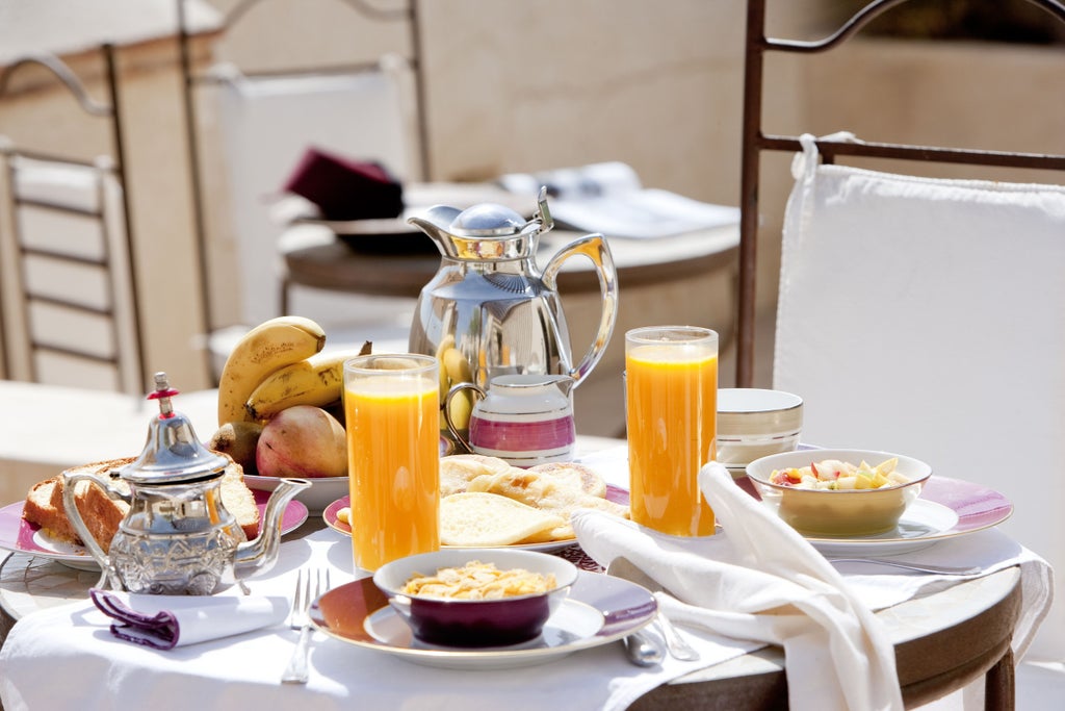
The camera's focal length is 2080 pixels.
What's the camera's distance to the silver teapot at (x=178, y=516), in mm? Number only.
1425
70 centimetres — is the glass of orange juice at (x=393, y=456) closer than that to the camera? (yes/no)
no
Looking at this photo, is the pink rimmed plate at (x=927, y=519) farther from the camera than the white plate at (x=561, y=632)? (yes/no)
yes
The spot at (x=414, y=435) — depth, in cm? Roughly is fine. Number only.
144
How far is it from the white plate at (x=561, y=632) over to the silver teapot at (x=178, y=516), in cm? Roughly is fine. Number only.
28
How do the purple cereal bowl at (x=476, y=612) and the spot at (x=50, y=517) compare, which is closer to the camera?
purple cereal bowl at (x=476, y=612)
